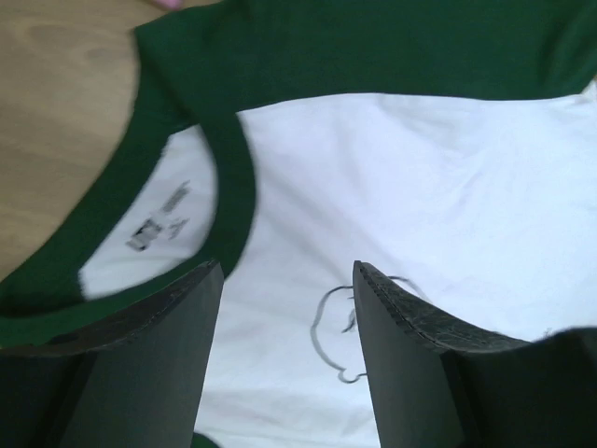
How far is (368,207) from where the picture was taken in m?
0.26

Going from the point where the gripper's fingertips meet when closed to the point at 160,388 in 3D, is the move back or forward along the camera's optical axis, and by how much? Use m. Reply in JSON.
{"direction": "back", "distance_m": 0.061}

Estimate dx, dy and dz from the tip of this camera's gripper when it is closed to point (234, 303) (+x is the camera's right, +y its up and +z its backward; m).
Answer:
(-0.038, -0.033, -0.092)

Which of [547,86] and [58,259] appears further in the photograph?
[547,86]

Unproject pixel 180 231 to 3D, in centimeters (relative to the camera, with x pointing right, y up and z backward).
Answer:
(-7.4, -0.1, -22.2)

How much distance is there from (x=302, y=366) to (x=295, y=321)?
3.6cm

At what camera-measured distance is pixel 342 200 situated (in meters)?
0.25

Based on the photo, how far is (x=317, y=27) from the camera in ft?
0.72

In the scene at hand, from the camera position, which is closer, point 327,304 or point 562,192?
point 327,304

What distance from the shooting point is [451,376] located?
0.06m

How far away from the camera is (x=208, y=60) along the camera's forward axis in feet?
0.67

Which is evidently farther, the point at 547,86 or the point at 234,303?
the point at 547,86

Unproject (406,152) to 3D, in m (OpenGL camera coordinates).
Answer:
(0.073, 0.053, -0.253)

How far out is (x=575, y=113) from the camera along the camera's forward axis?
0.29m

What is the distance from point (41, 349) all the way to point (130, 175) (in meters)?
0.16

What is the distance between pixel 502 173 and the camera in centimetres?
27.9

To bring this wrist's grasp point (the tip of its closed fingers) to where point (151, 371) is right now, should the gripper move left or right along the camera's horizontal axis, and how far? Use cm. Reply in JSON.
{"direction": "left", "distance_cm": 2.9}

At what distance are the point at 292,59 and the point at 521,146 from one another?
190 millimetres

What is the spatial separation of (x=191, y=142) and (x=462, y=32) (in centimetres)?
19.5

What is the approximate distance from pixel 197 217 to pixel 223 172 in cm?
3.2

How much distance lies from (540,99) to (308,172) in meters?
0.19

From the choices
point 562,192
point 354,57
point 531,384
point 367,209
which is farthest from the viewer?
point 562,192

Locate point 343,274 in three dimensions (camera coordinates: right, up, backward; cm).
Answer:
(3.0, -3.2, -25.9)

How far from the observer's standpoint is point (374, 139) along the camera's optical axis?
0.803 ft

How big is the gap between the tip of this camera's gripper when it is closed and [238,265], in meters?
0.10

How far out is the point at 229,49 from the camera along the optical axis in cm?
20.7

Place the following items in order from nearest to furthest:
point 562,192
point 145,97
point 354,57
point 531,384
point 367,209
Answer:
point 531,384 < point 145,97 < point 354,57 < point 367,209 < point 562,192
